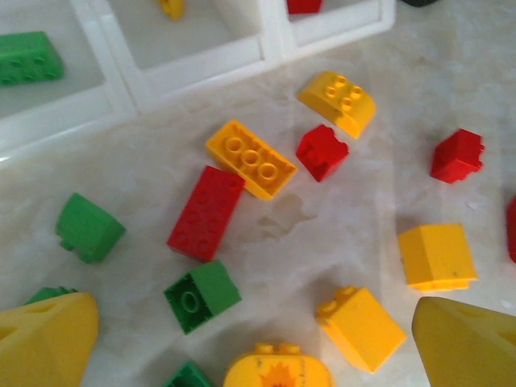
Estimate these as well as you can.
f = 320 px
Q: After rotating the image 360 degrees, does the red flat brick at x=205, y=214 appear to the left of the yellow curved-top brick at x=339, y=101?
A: Yes.
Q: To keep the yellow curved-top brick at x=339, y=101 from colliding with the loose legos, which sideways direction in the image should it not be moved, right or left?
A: Left.
